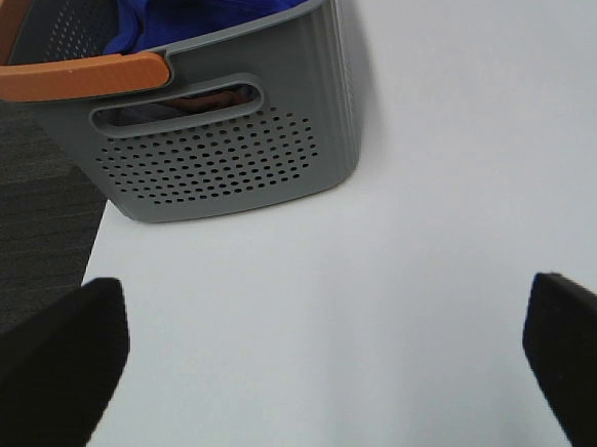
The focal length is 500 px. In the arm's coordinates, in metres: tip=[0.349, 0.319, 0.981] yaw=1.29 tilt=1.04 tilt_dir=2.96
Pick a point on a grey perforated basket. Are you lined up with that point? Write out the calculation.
Grey perforated basket: at (221, 160)
Going straight down, the gripper lands: below the image
Error right in the image: about -0.110 m
Error up in the image: about 0.207 m
Image right, in the arm's axes = (cos(yaw), sin(yaw)) = (cos(1.29), sin(1.29)) = (0.277, 0.961)
Image up, in the arm's axes = (-sin(yaw), cos(yaw)) = (-0.961, 0.277)
Move = error right * image right + error up * image up = -0.110 * (0.277, 0.961) + 0.207 * (-0.961, 0.277) = (-0.229, -0.048) m
Goal = tip + move = (0.349, 0.319) + (-0.229, -0.048) = (0.120, 0.271) m
Distance to move = sqrt((-0.229)^2 + (-0.048)^2) = 0.234 m
Lined up (within 0.02 m)? 0.234 >= 0.02, so no
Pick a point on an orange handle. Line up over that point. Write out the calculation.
Orange handle: at (83, 78)
Going straight down, the gripper lands: below the image
Error right in the image: about -0.160 m
Error up in the image: about 0.191 m
Image right, in the arm's axes = (cos(yaw), sin(yaw)) = (cos(1.29), sin(1.29)) = (0.277, 0.961)
Image up, in the arm's axes = (-sin(yaw), cos(yaw)) = (-0.961, 0.277)
Move = error right * image right + error up * image up = -0.160 * (0.277, 0.961) + 0.191 * (-0.961, 0.277) = (-0.228, -0.101) m
Goal = tip + move = (0.349, 0.319) + (-0.228, -0.101) = (0.121, 0.218) m
Distance to move = sqrt((-0.228)^2 + (-0.101)^2) = 0.249 m
Lined up before the move (within 0.02 m)? 0.249 >= 0.02, so no
